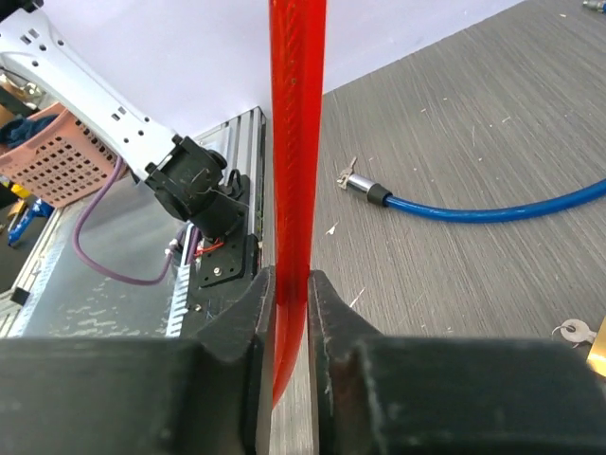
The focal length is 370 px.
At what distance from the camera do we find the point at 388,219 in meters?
0.43

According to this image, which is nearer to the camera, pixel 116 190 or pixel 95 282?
pixel 95 282

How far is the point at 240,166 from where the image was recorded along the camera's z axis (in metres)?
0.65

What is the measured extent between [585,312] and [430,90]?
36.9 cm

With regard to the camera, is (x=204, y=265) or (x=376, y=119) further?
(x=376, y=119)

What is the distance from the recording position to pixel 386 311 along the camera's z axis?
0.36 metres

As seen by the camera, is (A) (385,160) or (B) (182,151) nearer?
(B) (182,151)

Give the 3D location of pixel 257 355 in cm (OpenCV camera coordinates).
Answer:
(-0.8, 2.4, 7.3)

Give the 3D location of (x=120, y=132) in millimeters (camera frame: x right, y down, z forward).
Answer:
(-197, -110, 410)

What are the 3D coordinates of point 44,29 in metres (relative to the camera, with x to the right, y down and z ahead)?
(-0.256, -0.204, 0.373)

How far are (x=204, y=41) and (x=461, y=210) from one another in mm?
538

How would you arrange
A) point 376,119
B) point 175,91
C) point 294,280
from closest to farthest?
1. point 294,280
2. point 376,119
3. point 175,91

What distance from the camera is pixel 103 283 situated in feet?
2.03

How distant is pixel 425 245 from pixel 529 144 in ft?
0.54

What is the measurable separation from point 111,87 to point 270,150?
28.3 cm

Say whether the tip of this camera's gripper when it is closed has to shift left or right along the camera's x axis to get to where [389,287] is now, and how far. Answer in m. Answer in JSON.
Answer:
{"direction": "right", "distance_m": 0.095}

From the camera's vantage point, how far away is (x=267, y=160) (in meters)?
0.62

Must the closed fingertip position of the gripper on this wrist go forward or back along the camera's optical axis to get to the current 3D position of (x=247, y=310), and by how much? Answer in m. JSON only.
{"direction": "back", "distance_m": 0.051}

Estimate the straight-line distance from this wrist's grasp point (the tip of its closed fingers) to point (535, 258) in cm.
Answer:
28.0

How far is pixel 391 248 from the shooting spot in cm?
40.5

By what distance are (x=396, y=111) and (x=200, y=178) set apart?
0.989ft

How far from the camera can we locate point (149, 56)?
0.67 meters

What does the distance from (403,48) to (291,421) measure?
0.64 meters

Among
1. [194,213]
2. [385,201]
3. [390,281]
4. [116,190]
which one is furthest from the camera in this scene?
[116,190]

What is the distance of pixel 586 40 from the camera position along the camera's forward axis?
458 mm

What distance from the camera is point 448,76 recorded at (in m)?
0.54

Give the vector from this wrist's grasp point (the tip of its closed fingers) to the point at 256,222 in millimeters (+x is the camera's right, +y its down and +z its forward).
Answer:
(-59, -32, 394)
